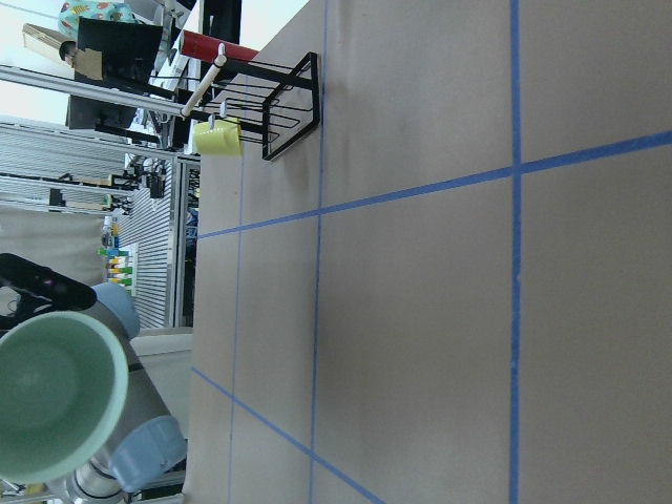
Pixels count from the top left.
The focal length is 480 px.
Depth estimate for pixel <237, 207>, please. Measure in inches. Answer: Roughly 46 inches.
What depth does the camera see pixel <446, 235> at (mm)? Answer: Roughly 544 millimeters.
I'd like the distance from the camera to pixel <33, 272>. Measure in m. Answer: Roughly 0.41 meters.
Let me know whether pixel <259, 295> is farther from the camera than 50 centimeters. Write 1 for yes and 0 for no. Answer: 1
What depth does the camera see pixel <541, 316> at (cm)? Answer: Roughly 43 centimeters.
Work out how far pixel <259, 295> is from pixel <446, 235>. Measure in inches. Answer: Roughly 23 inches.
